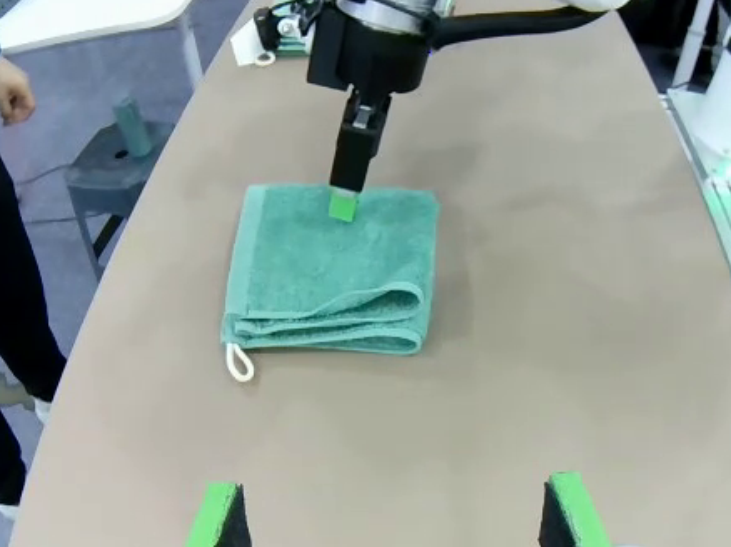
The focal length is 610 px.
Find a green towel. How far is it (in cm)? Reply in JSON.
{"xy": [316, 281], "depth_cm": 51.6}
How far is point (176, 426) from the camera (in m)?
0.442
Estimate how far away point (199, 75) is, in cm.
126.1
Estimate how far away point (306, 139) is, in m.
0.636
